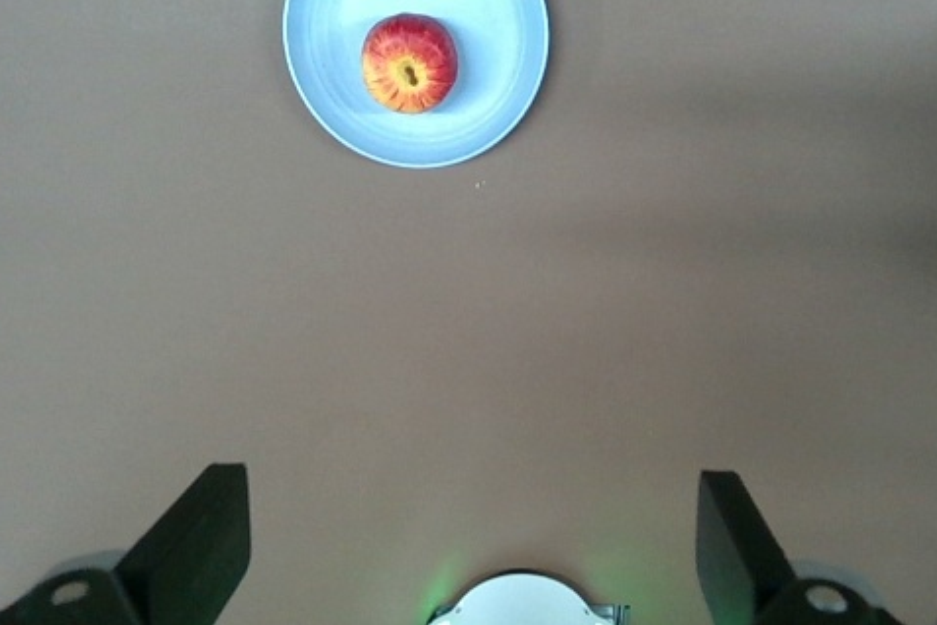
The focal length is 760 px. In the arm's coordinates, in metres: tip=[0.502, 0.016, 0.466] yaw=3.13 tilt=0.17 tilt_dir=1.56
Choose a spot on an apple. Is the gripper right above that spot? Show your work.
Apple: at (409, 61)
Spot straight below the gripper: (509, 154)
Offset right in the image ≈ -0.067 m
Offset up in the image ≈ 0.079 m
Image right, in the arm's axes = (cos(yaw), sin(yaw)) = (cos(3.13), sin(3.13)) = (-1.000, 0.012)
Image up, in the arm's axes = (-sin(yaw), cos(yaw)) = (-0.012, -1.000)
Move = offset right · image right + offset up · image up = -0.067 · (-1.000, 0.012) + 0.079 · (-0.012, -1.000) = (0.066, -0.080) m
Target = tip + move = (0.502, 0.016) + (0.066, -0.080) = (0.568, -0.064) m
Distance to move = √(0.066² + (-0.080)²) = 0.104 m
Lined up (within 0.02 m)? 0.104 ≥ 0.02, so no
